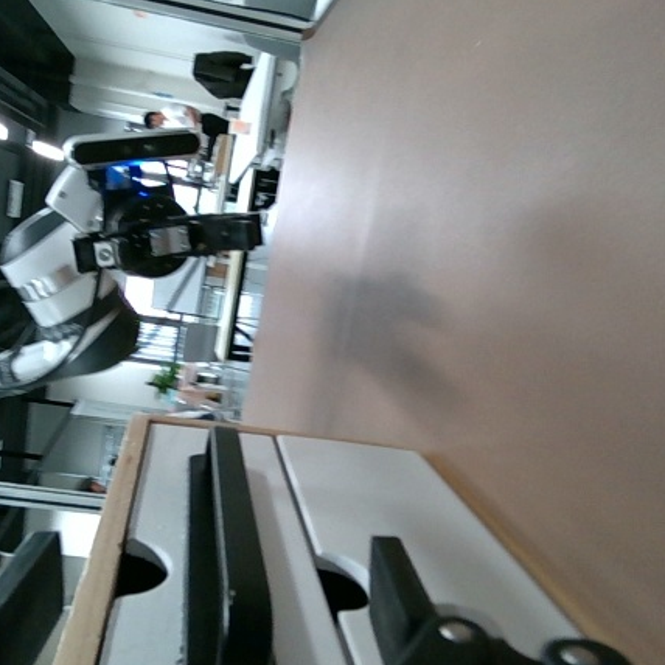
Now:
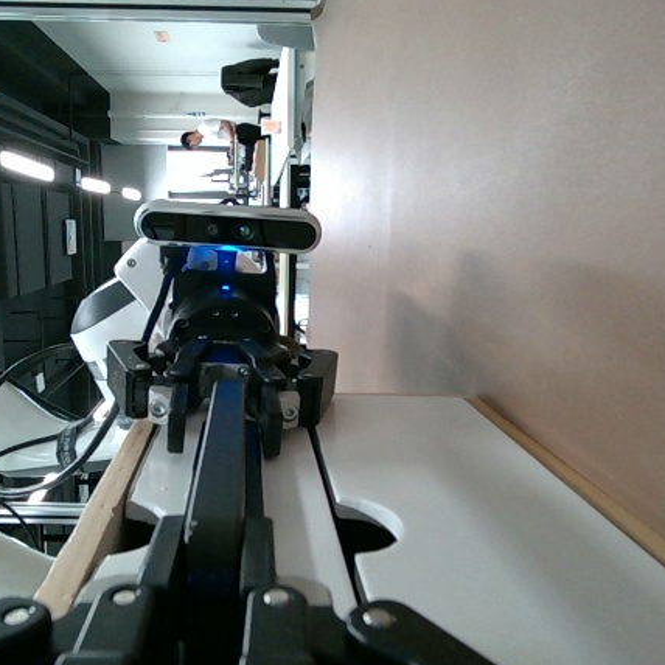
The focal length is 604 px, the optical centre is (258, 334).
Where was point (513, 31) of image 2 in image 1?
[511, 136]
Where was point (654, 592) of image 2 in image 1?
out of view
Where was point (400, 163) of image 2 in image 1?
[379, 213]
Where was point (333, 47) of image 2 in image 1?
[319, 68]
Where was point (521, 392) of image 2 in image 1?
[474, 460]
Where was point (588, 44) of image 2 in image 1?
[579, 176]
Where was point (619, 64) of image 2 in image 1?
[604, 205]
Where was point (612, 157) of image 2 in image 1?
[588, 282]
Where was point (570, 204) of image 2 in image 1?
[544, 309]
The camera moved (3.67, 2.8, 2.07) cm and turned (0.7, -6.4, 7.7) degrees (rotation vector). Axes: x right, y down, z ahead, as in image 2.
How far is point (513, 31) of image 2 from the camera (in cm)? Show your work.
Same point in image 1: (511, 136)
Lens distortion: small
Corrected for the turn = (511, 136) rotated by (-0.7, 6.4, -7.7) degrees = (562, 96)
Disparity in y = 96 − 31 = 65 px
Pixels from centre = 96 − 334 = -238 px
Depth = (focal length × move down − pixels from centre × move ahead) / disparity = (604 × 2.8 − (-238) × 2.07) / 65 = (1691.2 − (-492.66)) / 65 = 2183.86 / 65 = 33.6 cm
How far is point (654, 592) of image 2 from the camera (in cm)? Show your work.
Same point in image 1: out of view, so can't triangulate
Depth by eye ≈ 17.1 cm
